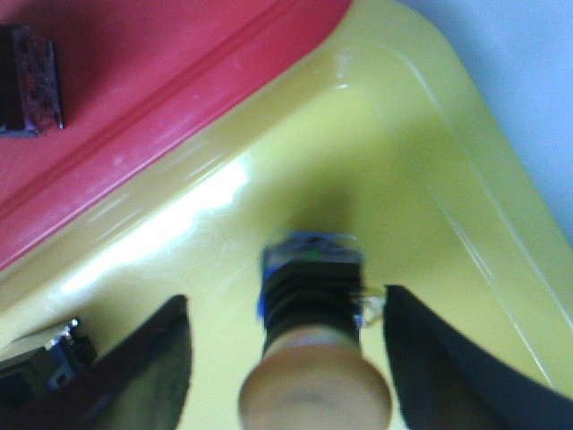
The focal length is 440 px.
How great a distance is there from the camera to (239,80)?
0.454ft

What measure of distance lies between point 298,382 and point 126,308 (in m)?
0.112

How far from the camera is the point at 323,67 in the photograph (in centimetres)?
15.4

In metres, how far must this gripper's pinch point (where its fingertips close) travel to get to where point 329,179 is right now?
0.070

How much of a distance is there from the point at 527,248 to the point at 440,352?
8.9 cm

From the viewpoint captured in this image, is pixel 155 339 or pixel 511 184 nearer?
pixel 155 339

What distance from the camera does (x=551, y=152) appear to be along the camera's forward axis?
0.538ft

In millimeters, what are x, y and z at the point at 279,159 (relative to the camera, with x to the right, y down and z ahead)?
(-2, -17, 171)

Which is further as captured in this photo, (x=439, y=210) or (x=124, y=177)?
(x=439, y=210)

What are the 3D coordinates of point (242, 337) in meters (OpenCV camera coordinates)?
(-0.017, 0.055, 0.185)

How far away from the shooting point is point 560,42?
157 millimetres

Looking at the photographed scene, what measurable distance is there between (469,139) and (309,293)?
0.075m

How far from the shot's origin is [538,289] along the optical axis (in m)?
0.160

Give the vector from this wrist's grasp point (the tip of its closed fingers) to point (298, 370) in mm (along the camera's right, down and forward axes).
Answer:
(0, 5, -18)

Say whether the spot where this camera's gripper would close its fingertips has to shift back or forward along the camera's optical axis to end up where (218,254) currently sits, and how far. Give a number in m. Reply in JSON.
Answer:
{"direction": "forward", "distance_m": 0.063}

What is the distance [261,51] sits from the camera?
13.7cm

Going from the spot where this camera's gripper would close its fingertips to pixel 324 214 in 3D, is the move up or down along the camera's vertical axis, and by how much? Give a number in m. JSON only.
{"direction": "up", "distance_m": 0.028}

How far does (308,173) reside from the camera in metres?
0.171

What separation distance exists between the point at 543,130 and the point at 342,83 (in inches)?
2.97

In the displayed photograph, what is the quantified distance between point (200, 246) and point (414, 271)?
0.283ft

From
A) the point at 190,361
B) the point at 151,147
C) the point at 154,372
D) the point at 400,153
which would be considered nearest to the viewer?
the point at 154,372

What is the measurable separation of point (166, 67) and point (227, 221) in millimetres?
63

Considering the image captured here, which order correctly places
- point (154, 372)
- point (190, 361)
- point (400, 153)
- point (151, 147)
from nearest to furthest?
1. point (154, 372)
2. point (190, 361)
3. point (151, 147)
4. point (400, 153)

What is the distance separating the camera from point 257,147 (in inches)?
6.71

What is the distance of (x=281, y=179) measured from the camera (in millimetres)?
172

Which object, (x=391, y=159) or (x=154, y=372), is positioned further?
(x=391, y=159)

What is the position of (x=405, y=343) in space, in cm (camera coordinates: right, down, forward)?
(2.9, 3.4, 10.7)
